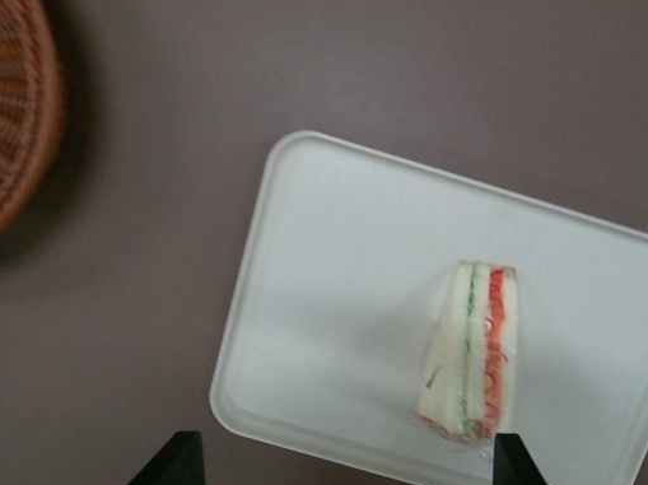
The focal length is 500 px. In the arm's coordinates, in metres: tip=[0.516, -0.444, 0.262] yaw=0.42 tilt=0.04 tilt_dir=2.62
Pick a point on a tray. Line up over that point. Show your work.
Tray: pixel (336, 301)
Going straight down, the gripper lands at: (379, 302)
Gap right in the image ≈ -0.035 m
Gap up in the image ≈ 0.002 m
Image right, in the arm's axes = (cos(yaw), sin(yaw)) = (cos(0.42), sin(0.42)) = (0.913, 0.408)
Image up, in the arm's axes = (-sin(yaw), cos(yaw)) = (-0.408, 0.913)
Move = gap right * image right + gap up * image up = -0.035 * (0.913, 0.408) + 0.002 * (-0.408, 0.913) = (-0.033, -0.012) m
Goal = tip + move = (0.516, -0.444) + (-0.033, -0.012) = (0.483, -0.456) m
Length of the move = sqrt((-0.033)^2 + (-0.012)^2) = 0.035 m
Lined up already (within 0.02 m)? 0.035 >= 0.02, so no
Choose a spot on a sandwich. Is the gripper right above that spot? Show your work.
Sandwich: pixel (475, 353)
Going straight down, the gripper lands at: (379, 302)
Gap right in the image ≈ 0.073 m
Gap up in the image ≈ -0.029 m
Image right, in the arm's axes = (cos(yaw), sin(yaw)) = (cos(0.42), sin(0.42)) = (0.913, 0.408)
Image up, in the arm's axes = (-sin(yaw), cos(yaw)) = (-0.408, 0.913)
Move = gap right * image right + gap up * image up = 0.073 * (0.913, 0.408) + (-0.029) * (-0.408, 0.913) = (0.078, 0.003) m
Goal = tip + move = (0.516, -0.444) + (0.078, 0.003) = (0.594, -0.441) m
Length of the move = sqrt(0.078^2 + 0.003^2) = 0.078 m
Lined up (within 0.02 m)? 0.078 >= 0.02, so no
